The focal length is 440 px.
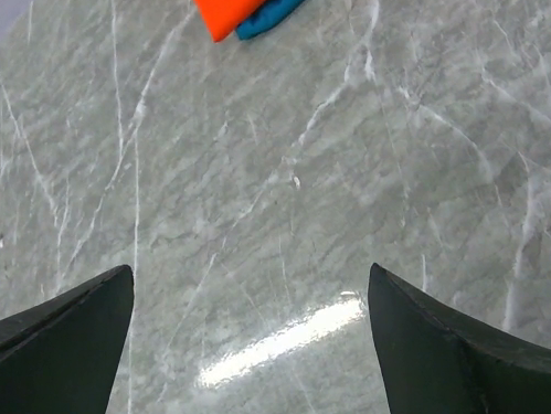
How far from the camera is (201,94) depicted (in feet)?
1.212

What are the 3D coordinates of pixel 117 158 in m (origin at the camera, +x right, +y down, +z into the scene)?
(-0.148, -0.045, 0.405)

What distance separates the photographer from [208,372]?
1.009 ft

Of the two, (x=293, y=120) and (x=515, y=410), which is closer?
(x=515, y=410)

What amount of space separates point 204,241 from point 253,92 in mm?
123

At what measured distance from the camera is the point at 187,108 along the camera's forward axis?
374 millimetres

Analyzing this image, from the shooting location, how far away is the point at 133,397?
0.335 metres

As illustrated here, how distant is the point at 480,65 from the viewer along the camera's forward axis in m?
0.264

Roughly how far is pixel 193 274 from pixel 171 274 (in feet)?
0.074

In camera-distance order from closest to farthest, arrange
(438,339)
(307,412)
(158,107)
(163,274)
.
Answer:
(438,339) < (307,412) < (163,274) < (158,107)

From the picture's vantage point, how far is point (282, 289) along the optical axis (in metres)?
0.294

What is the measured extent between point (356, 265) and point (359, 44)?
15.4 centimetres

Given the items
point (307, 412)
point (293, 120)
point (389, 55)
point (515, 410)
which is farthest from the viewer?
point (293, 120)

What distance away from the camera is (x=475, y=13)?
273 millimetres

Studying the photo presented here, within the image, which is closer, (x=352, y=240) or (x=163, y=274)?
(x=352, y=240)

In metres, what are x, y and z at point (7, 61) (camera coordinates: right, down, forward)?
(-0.343, -0.186, 0.548)

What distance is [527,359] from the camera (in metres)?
0.072

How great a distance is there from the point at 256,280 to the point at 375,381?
103mm

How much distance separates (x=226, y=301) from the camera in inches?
12.32

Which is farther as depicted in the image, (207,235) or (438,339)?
(207,235)

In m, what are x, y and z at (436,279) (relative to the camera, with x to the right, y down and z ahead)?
(0.092, 0.042, 0.249)

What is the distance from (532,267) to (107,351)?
0.696ft

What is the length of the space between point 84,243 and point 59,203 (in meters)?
0.063
